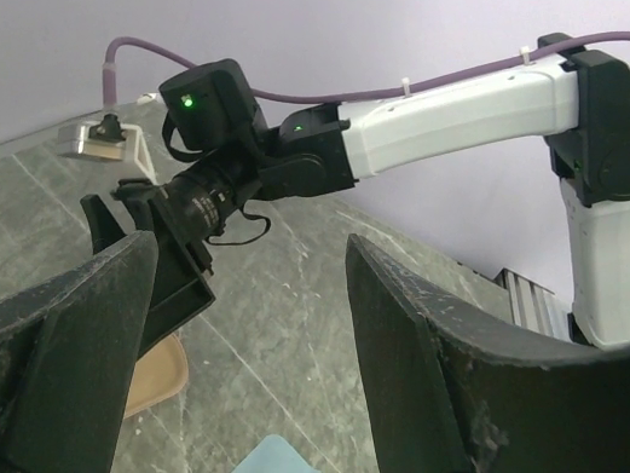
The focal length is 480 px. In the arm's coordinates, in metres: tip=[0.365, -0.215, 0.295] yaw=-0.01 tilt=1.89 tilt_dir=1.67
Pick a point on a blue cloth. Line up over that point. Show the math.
Blue cloth: at (273, 457)
Where the gripper would land: below the image
Offset right in the image ≈ 0.099 m
Offset up in the image ≈ 0.109 m
Image right, in the arm's axes = (cos(yaw), sin(yaw)) = (cos(-0.01), sin(-0.01)) = (1.000, -0.010)
Image up, in the arm's axes = (-sin(yaw), cos(yaw)) = (0.010, 1.000)
Move = offset right · image right + offset up · image up = 0.099 · (1.000, -0.010) + 0.109 · (0.010, 1.000) = (0.100, 0.108) m
Target = tip + move = (0.365, -0.215) + (0.100, 0.108) = (0.465, -0.107) m
Distance to move = √(0.100² + 0.108²) = 0.147 m
Already lined up (within 0.02 m)? 0.147 ≥ 0.02, so no
